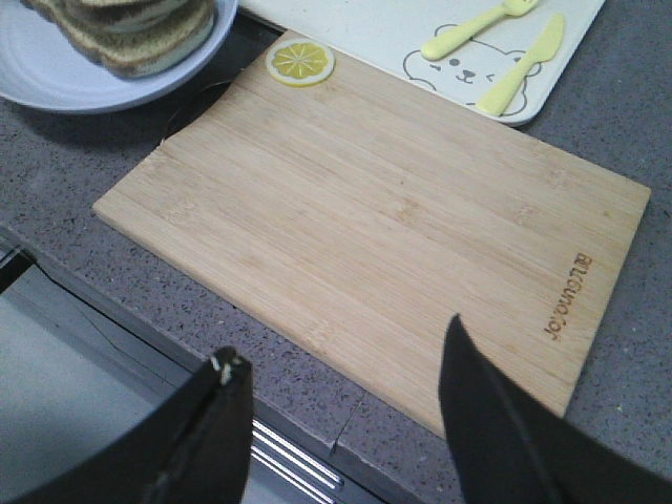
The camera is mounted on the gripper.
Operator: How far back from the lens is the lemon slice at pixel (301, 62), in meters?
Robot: 0.443 meters.
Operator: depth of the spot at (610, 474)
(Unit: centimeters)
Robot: 6.5 centimeters.
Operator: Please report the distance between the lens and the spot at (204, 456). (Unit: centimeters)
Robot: 8.4 centimeters.
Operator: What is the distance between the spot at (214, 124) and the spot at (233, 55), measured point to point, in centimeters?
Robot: 10.4 centimeters.
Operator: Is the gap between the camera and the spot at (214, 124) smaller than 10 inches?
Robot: No.
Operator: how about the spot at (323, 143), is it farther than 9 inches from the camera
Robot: Yes.
